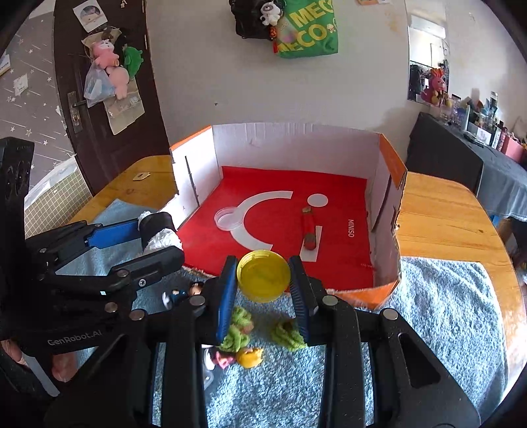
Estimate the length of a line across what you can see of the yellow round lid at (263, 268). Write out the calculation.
Physical size ≈ 3.2 cm
Endpoints: (263, 249), (263, 303)
Size in pixels = 303 - 249 = 54 px
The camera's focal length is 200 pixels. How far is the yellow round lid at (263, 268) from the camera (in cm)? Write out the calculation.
Distance from the camera = focal length · physical size / size in pixels = 200 · 3.2 / 54 = 11.9 cm
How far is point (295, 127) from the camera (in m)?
0.29
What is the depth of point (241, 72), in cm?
105.6
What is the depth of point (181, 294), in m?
0.19
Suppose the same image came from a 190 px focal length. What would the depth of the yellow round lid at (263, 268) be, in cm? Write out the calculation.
Distance from the camera = focal length · physical size / size in pixels = 190 · 3.2 / 54 = 11.3 cm
